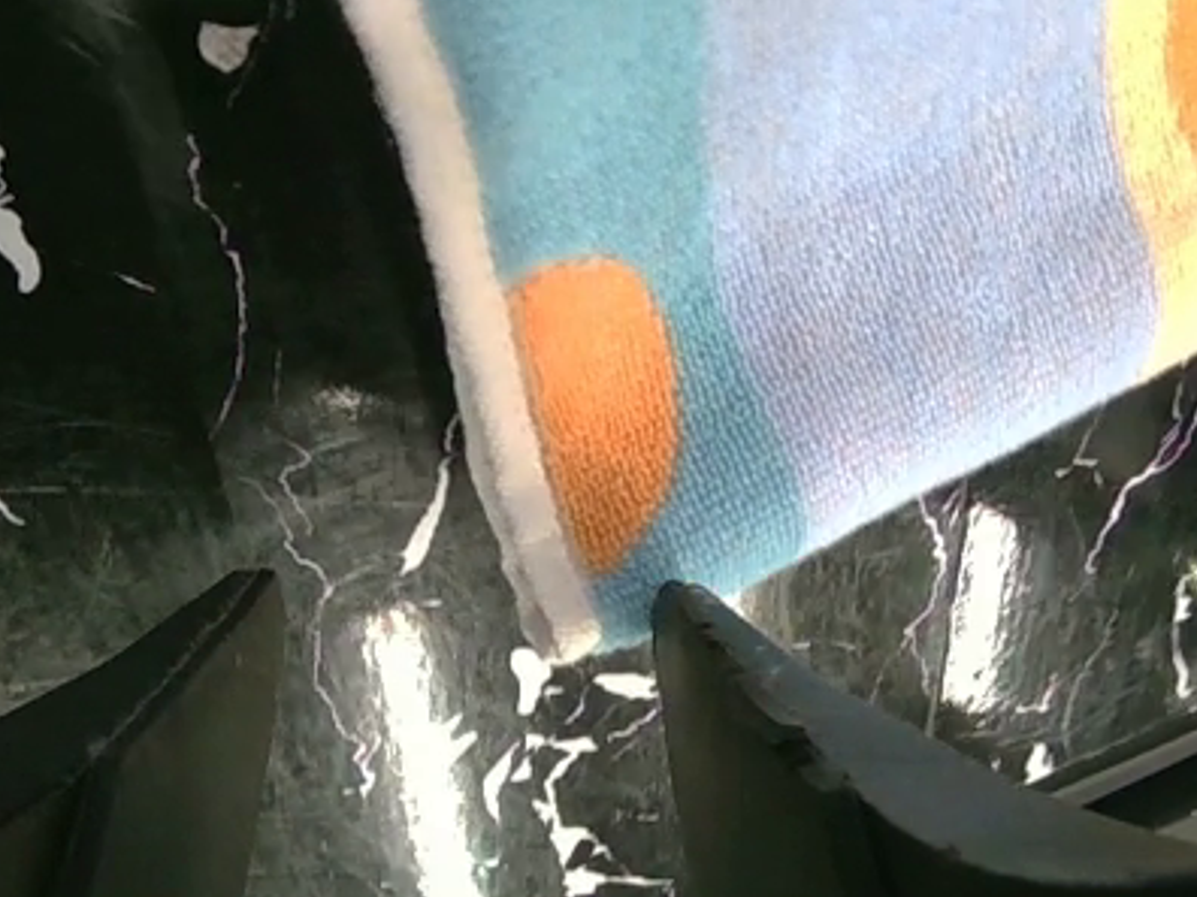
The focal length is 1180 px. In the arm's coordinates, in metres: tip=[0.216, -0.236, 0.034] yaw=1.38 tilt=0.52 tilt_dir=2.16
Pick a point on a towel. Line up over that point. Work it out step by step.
Towel: pixel (862, 92)
Where the gripper would land: (399, 513)
Gap right in the picture ≈ 0.051 m
Gap up in the picture ≈ 0.062 m
Picture right, in the arm's axes = (cos(yaw), sin(yaw)) = (cos(1.38), sin(1.38)) = (0.190, 0.982)
Picture up, in the arm's axes = (-sin(yaw), cos(yaw)) = (-0.982, 0.190)
Move = gap right * picture right + gap up * picture up = 0.051 * (0.190, 0.982) + 0.062 * (-0.982, 0.190) = (-0.051, 0.062) m
New position = tip + move = (0.216, -0.236) + (-0.051, 0.062) = (0.165, -0.174) m
Distance to move = sqrt((-0.051)^2 + 0.062^2) = 0.080 m
Lined up before the move (within 0.02 m)? 0.080 >= 0.02, so no
